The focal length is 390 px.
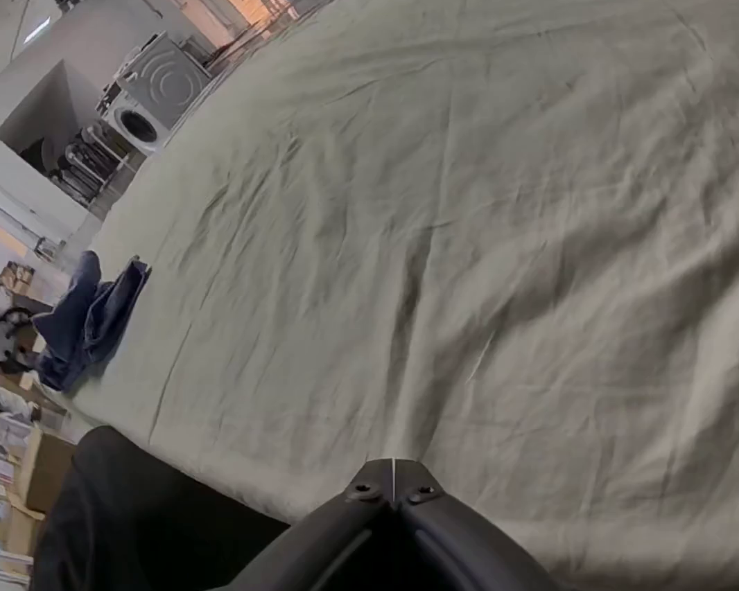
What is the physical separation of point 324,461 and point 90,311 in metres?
0.423

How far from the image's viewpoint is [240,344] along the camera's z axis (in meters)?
0.265

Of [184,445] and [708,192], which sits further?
[184,445]

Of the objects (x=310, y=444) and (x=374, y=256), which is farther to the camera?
(x=374, y=256)

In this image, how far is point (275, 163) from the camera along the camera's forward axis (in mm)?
393

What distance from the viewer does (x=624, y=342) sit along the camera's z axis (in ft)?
0.434

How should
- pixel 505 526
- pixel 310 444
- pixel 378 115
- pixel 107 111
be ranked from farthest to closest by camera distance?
pixel 107 111 → pixel 378 115 → pixel 310 444 → pixel 505 526

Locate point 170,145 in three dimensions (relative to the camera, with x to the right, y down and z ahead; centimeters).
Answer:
(-53.0, -39.5, 91.4)

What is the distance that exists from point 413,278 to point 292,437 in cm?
10.8

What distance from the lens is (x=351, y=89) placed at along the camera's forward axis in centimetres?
39.3

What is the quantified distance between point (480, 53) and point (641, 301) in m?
0.270

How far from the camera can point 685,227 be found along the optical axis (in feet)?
0.443

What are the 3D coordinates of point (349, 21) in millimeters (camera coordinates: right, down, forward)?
(-43, -496, 602)

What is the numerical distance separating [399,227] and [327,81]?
1.069ft

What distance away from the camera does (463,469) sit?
0.476ft

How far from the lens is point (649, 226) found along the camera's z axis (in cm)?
14.6

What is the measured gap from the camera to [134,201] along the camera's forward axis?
2.721 ft

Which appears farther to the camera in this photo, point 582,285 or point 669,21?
point 669,21

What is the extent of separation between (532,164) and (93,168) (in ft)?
26.864

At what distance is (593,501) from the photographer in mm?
111

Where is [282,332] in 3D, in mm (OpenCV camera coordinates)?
(-55, 24, 246)

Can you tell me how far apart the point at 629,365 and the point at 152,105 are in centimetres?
293.6

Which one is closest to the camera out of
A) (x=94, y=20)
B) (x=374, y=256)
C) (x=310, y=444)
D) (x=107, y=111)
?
(x=310, y=444)
